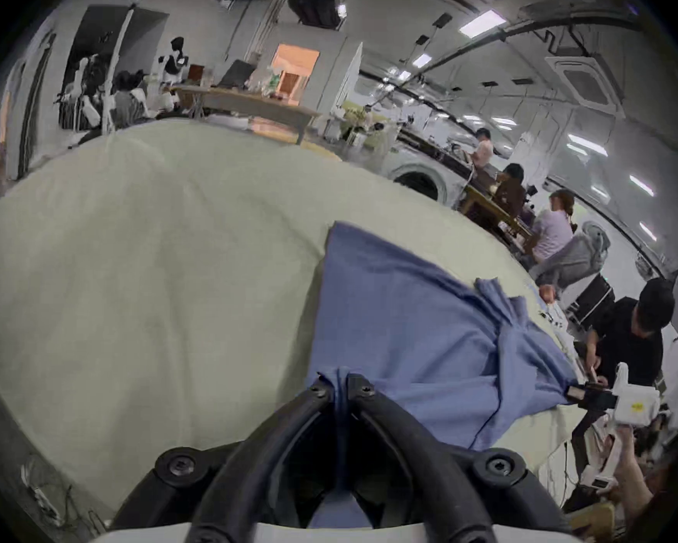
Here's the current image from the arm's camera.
Could you check if point (x=312, y=99) is closer to the camera than 1000 cm? Reply YES or NO.
YES
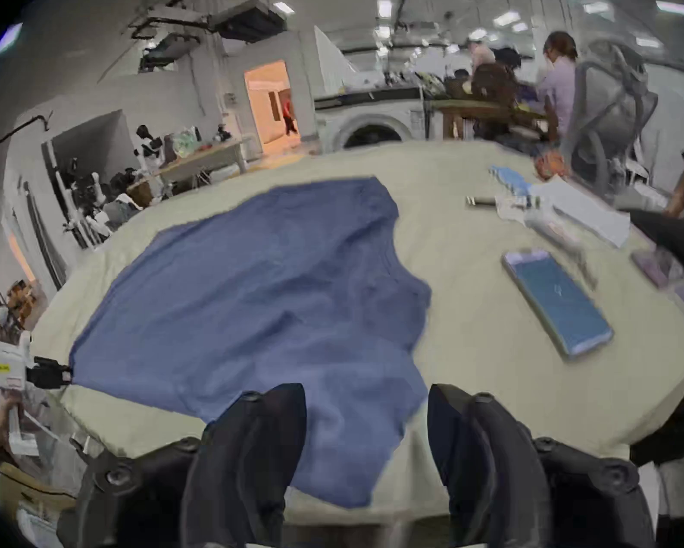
Could you check if point (x=351, y=66) is closer to the camera than 400 cm? Reply YES or NO.
NO
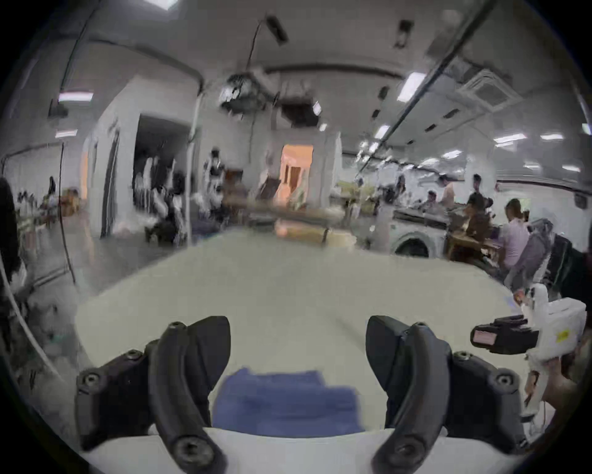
Could you check if point (x=336, y=240) is closer to the camera than 400 cm? Reply YES or NO.
YES
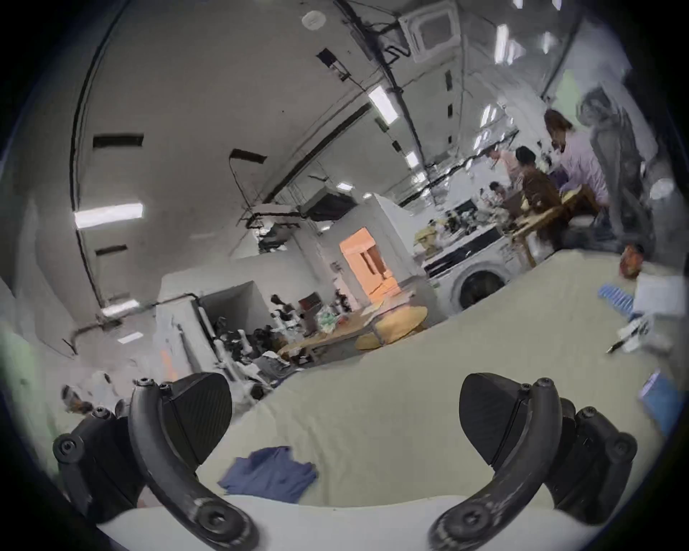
Could you check if point (x=263, y=372) is closer to the camera than 100 cm? Reply YES or NO.
NO
